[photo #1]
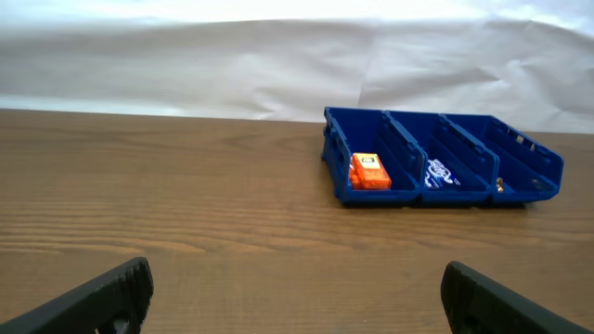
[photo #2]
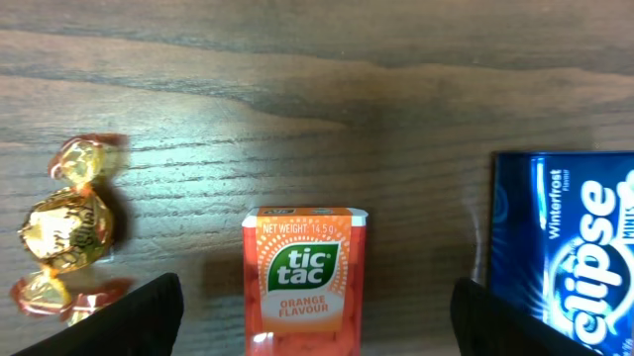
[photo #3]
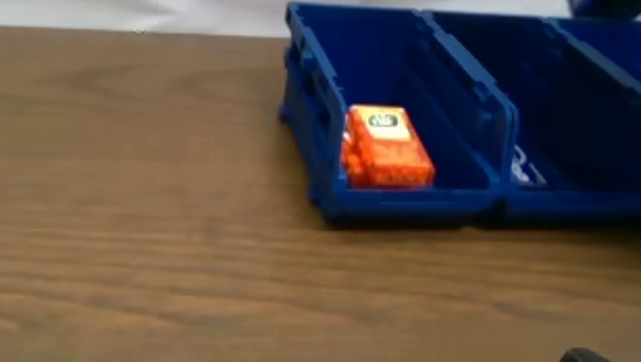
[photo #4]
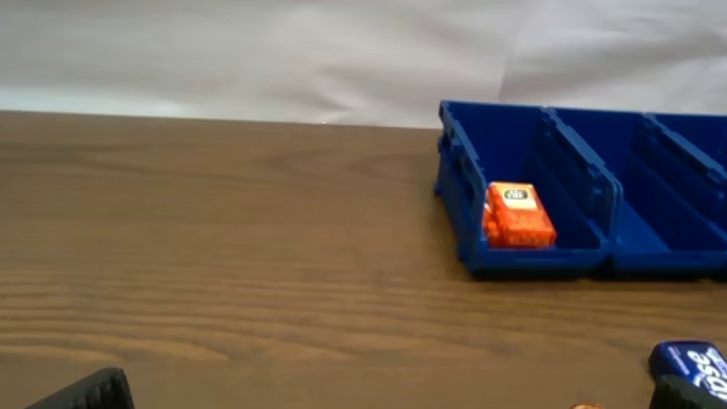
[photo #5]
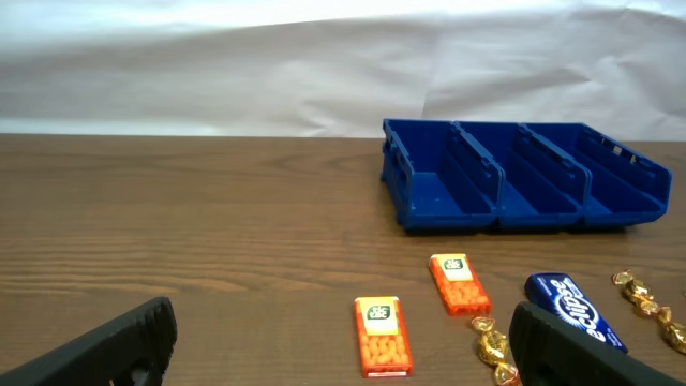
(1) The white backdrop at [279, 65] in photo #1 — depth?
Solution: approx. 56.2 centimeters
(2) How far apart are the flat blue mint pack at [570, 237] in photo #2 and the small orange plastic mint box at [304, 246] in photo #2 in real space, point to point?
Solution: approx. 8.4 centimeters
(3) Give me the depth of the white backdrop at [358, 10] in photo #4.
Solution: approx. 55.6 centimeters
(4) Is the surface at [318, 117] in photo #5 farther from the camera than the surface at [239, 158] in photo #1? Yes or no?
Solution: yes
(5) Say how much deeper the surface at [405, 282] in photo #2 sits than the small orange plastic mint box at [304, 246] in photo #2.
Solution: approx. 2.3 centimeters
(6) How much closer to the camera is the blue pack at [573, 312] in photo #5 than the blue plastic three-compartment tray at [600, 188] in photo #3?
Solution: 18.5 centimeters
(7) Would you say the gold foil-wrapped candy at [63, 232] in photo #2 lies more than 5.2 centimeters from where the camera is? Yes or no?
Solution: yes
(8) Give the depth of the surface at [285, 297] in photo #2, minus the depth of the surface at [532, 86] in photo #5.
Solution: -48.4 centimeters
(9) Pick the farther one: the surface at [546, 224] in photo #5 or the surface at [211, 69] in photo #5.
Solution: the surface at [211, 69] in photo #5
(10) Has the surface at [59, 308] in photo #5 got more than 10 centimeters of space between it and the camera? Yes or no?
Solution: yes
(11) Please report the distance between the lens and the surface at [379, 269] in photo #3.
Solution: approx. 38.7 centimeters
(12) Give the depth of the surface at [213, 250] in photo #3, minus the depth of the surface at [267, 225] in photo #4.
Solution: -6.7 centimeters
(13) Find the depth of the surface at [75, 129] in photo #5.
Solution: approx. 59.2 centimeters
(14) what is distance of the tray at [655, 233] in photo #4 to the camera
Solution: approx. 45.6 centimeters
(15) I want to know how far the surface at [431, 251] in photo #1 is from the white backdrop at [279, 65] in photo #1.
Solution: approx. 40.4 centimeters
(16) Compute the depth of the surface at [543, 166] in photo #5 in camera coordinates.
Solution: approx. 43.3 centimeters
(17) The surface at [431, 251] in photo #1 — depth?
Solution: approx. 34.5 centimeters
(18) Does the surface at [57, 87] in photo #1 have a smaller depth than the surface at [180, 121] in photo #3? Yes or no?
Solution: no
